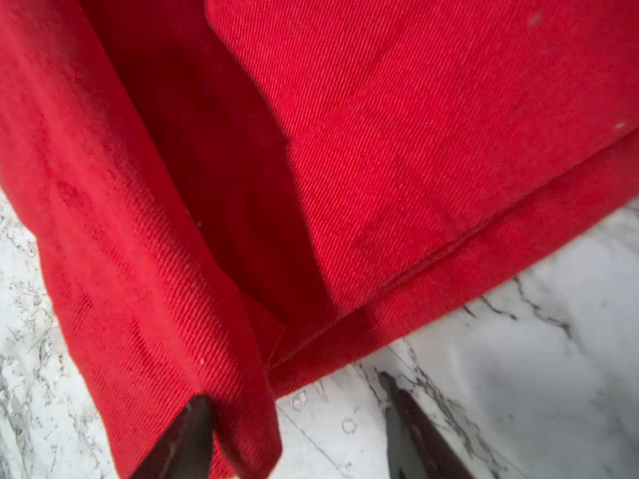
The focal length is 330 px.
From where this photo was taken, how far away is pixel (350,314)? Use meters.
0.125 meters.
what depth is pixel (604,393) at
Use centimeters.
12.3 centimeters.
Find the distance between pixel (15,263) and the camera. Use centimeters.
17.7 centimeters.
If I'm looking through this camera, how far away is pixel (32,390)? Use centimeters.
17.6 centimeters.
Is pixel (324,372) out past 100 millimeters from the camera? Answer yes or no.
Yes.
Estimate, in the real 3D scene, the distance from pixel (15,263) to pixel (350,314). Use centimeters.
19.1 centimeters.
